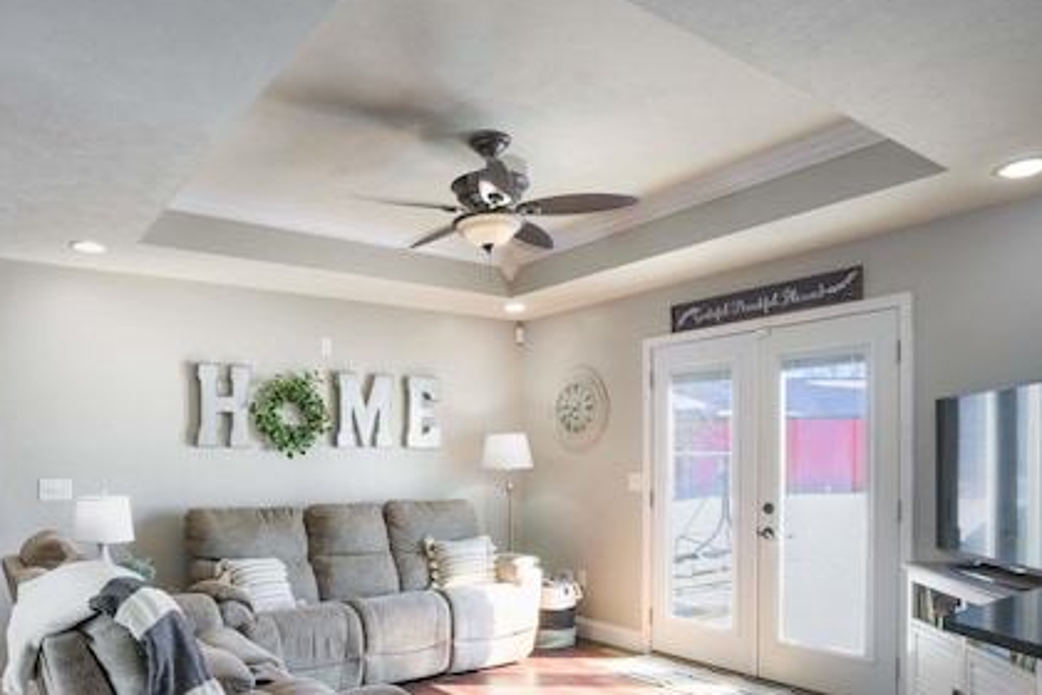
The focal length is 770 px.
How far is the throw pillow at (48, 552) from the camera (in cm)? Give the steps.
Edge pixels: (19, 562), (76, 544)
Physical size ≈ 24.7 cm
Size in the image = √((76 − 19)² + (562 − 544)²) = 60 px
Distance from the camera = focal length × physical size / size in the image = 770 × 24.7 / 60 = 317.0 cm
